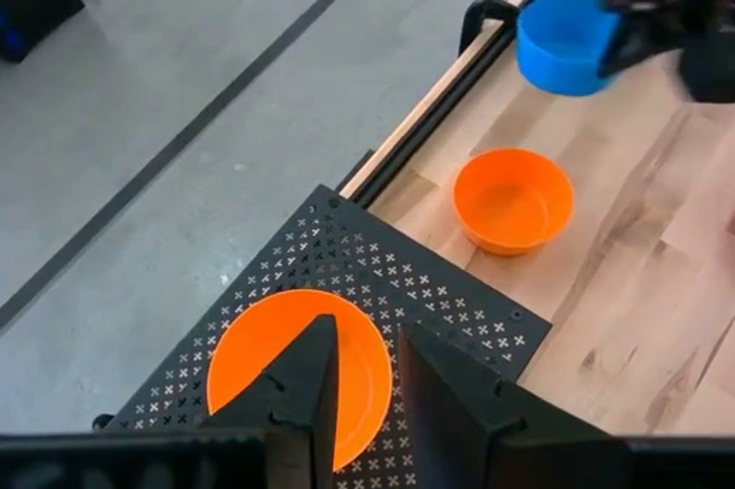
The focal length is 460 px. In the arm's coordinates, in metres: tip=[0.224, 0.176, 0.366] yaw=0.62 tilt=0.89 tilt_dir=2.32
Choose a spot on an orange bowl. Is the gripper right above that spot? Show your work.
Orange bowl: at (362, 372)
Going straight down, the gripper lands at: (404, 477)
Offset right in the image ≈ -0.019 m
Offset up in the image ≈ 0.046 m
Image right, in the arm's axes = (cos(yaw), sin(yaw)) = (cos(0.62), sin(0.62)) = (0.814, 0.581)
Image up, in the arm's axes = (-sin(yaw), cos(yaw)) = (-0.581, 0.814)
Move = offset right × image right + offset up × image up = -0.019 × (0.814, 0.581) + 0.046 × (-0.581, 0.814) = (-0.042, 0.026) m
New position = tip + move = (0.224, 0.176) + (-0.042, 0.026) = (0.182, 0.202) m
Distance to move = √((-0.042)² + 0.026²) = 0.049 m
Lined up (within 0.02 m)? 0.049 ≥ 0.02, so no
